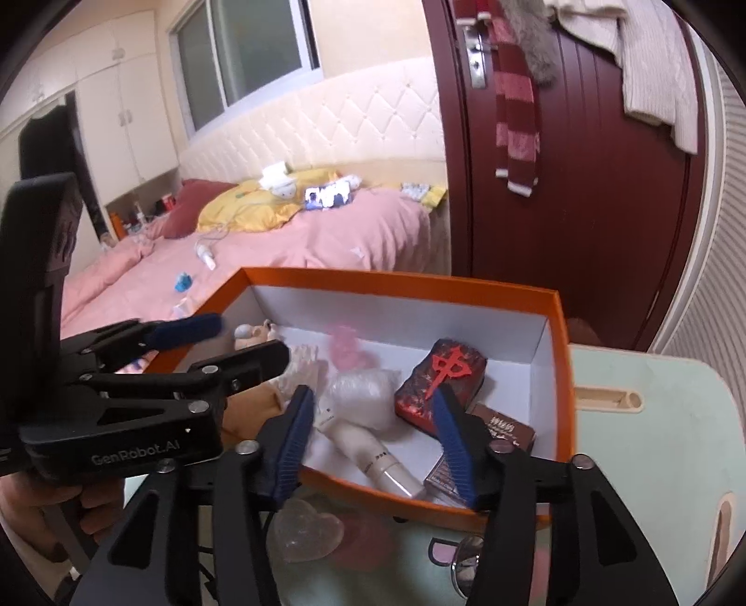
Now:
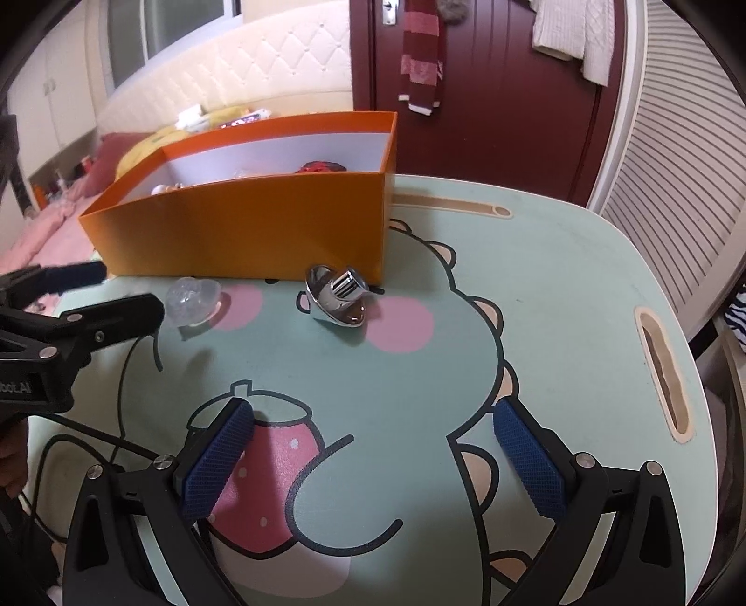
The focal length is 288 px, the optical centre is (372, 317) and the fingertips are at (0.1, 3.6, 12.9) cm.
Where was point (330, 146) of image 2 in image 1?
[466, 320]
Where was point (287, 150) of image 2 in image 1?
[409, 315]
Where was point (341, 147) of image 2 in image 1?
[481, 324]
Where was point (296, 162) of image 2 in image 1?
[423, 333]
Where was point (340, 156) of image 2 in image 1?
[478, 335]
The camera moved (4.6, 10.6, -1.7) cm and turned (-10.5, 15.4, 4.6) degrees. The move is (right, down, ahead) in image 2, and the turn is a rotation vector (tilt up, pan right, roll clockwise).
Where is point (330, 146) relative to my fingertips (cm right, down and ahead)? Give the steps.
Same point in image 1: (466, 320)
Lens distortion: too large to triangulate
Depth ≈ 20.4 cm
Right of the camera ≈ -3.4 cm
Down from the camera ≈ -14.0 cm
From the fingertips = (right, down, depth) - fingertips = (-3.4, -14.0, 20.4) - (0.1, 3.6, 12.9) = (-3.5, -17.6, 7.5) cm
If I closed now, would that point be between the fingertips? no
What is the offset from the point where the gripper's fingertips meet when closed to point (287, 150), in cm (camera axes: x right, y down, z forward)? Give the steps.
Same point in image 1: (409, 315)
Lens distortion: too large to triangulate
Depth ≈ 20.7 cm
Right of the camera ≈ -7.2 cm
Down from the camera ≈ -14.2 cm
From the fingertips = (right, down, depth) - fingertips = (-7.2, -14.2, 20.7) - (0.1, 3.6, 12.9) = (-7.3, -17.8, 7.8) cm
If I closed now, would that point be between the fingertips? no
